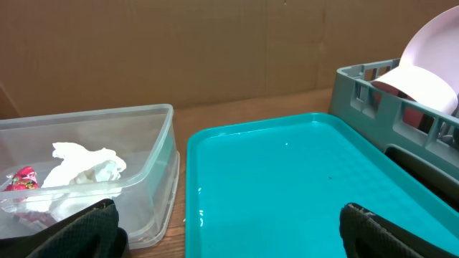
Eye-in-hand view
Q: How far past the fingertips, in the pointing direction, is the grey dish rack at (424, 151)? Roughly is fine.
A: 19 cm
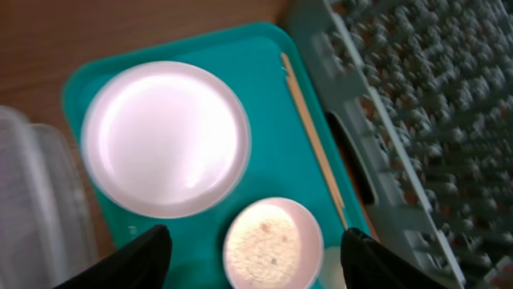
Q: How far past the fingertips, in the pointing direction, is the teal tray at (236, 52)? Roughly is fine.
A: 31 cm
